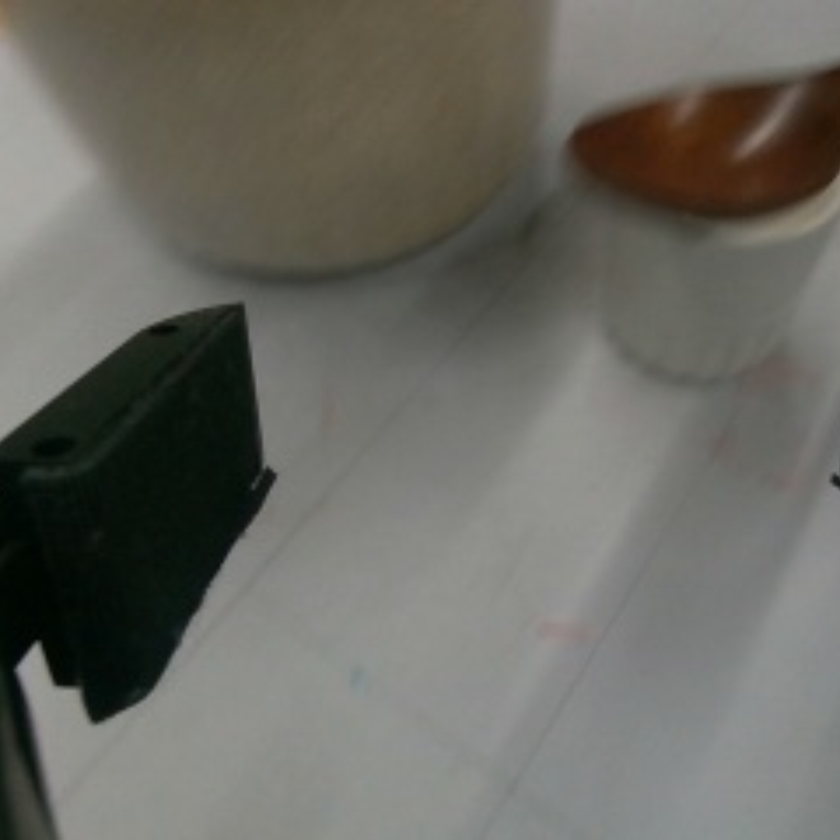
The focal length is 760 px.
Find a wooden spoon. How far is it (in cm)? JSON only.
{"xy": [722, 152], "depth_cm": 18.5}
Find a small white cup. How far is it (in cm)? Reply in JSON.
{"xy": [701, 278], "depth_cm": 20.5}
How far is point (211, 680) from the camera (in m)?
0.207
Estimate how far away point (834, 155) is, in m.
0.187
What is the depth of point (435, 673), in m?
0.206
